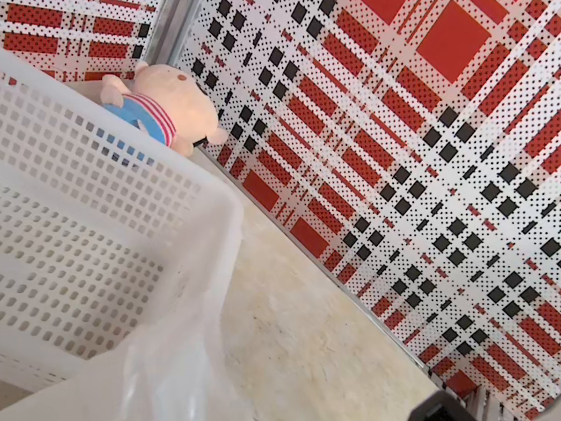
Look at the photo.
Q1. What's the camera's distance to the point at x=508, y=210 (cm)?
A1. Looks like 60.9 centimetres.

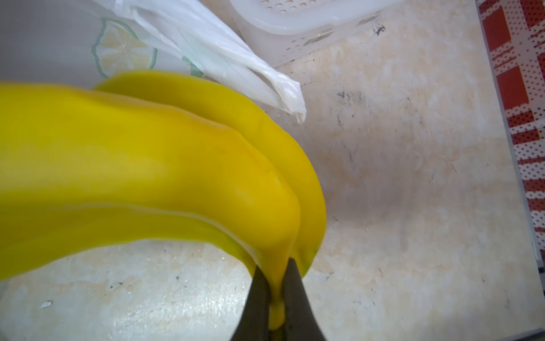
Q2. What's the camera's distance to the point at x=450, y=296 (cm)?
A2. Looks like 23.8 centimetres.

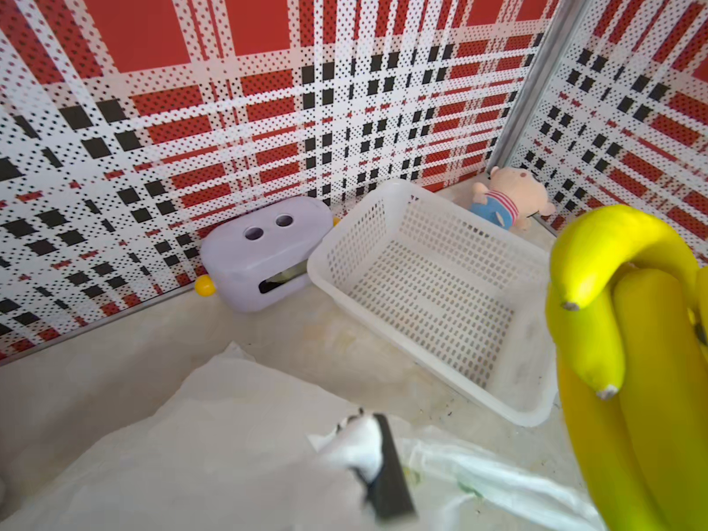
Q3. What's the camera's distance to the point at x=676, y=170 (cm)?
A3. Looks like 49.1 centimetres.

